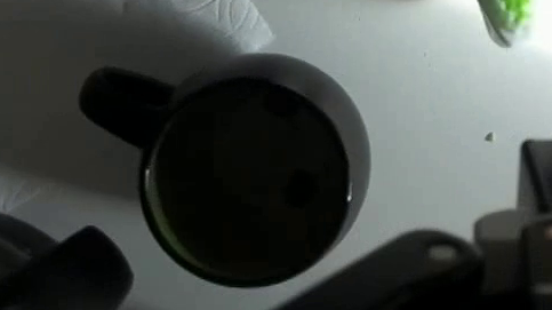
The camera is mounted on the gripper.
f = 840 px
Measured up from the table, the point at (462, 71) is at 0.0cm.
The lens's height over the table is 45.4cm.
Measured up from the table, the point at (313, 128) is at 10.1cm.
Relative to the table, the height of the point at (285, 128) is 9.8cm.
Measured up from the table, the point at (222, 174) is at 10.0cm.
